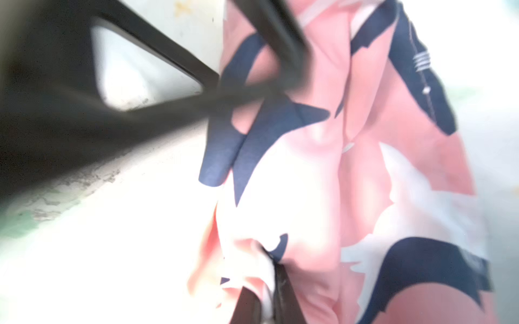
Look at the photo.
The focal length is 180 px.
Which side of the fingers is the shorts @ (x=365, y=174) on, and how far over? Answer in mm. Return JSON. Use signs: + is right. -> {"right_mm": 61}
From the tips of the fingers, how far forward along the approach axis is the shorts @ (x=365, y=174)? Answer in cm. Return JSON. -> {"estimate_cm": 3.2}
